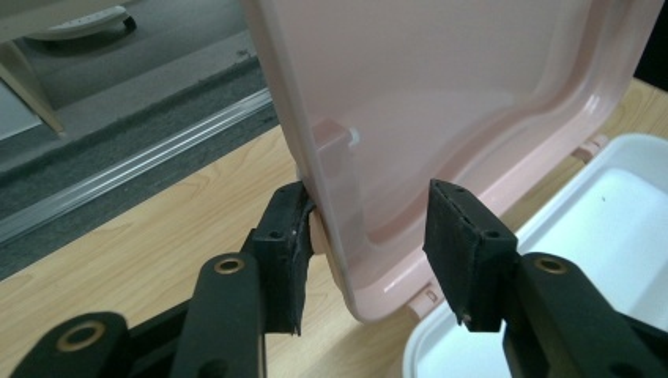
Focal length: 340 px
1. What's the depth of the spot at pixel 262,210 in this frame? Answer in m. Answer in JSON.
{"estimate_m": 0.330}
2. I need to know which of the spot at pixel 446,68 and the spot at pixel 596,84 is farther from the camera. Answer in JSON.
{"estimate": "spot at pixel 596,84"}
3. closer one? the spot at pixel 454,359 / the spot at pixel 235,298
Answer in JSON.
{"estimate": "spot at pixel 235,298"}
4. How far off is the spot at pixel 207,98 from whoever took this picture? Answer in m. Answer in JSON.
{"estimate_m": 1.289}
